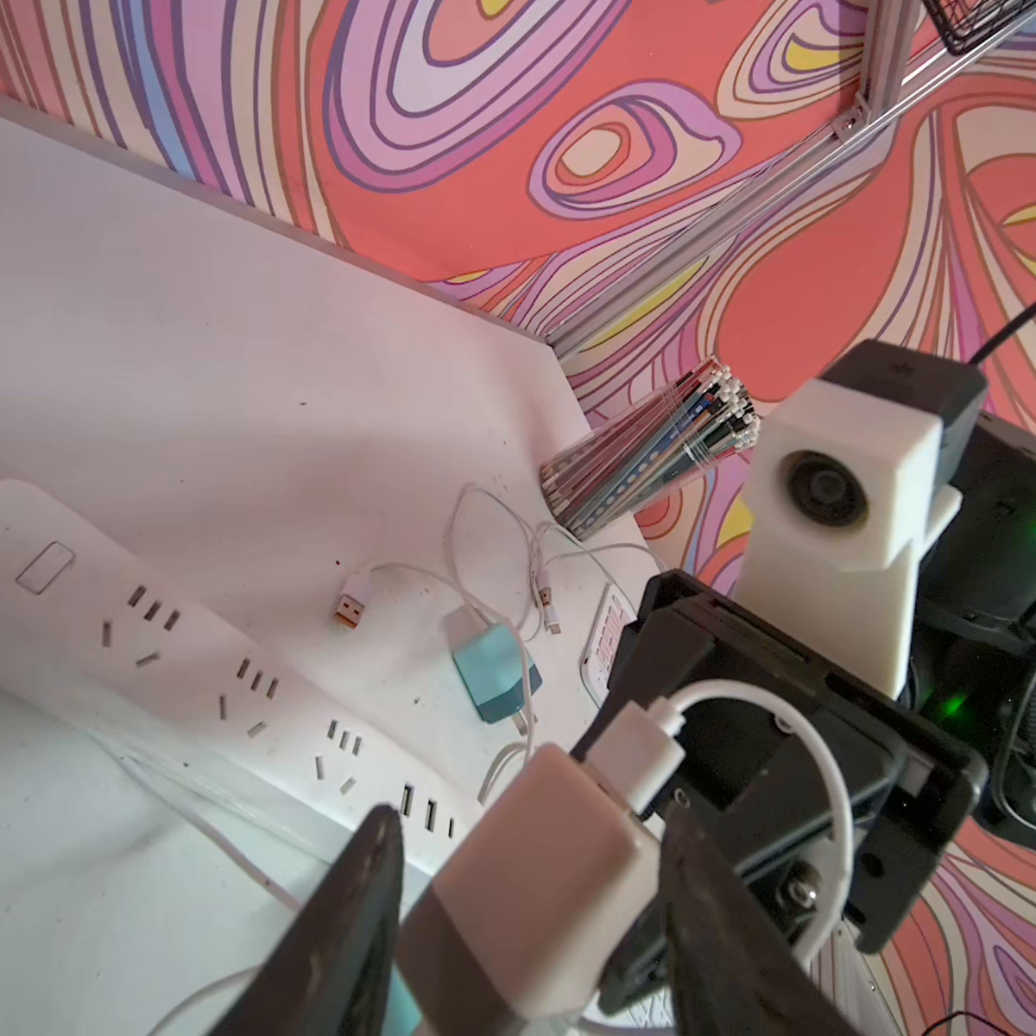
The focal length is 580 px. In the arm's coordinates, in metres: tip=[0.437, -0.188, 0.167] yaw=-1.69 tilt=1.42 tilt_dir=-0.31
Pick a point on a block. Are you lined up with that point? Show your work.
Block: at (544, 887)
Where the gripper would land if lowered vertically: (438, 867)
Error right in the image ≈ 0.011 m
Error up in the image ≈ -0.003 m
Image right, in the arm's axes = (cos(yaw), sin(yaw)) = (cos(-1.69), sin(-1.69)) = (-0.119, -0.993)
Image up, in the arm's axes = (-sin(yaw), cos(yaw)) = (0.993, -0.119)
Move = error right × image right + error up × image up = 0.011 × (-0.119, -0.993) + (-0.003) × (0.993, -0.119) = (-0.004, -0.011) m
Goal = tip + move = (0.437, -0.188) + (-0.004, -0.011) = (0.433, -0.199) m
Distance to move = √((-0.004)² + (-0.011)²) = 0.012 m
Lined up (within 0.02 m)? 0.012 < 0.02, so yes
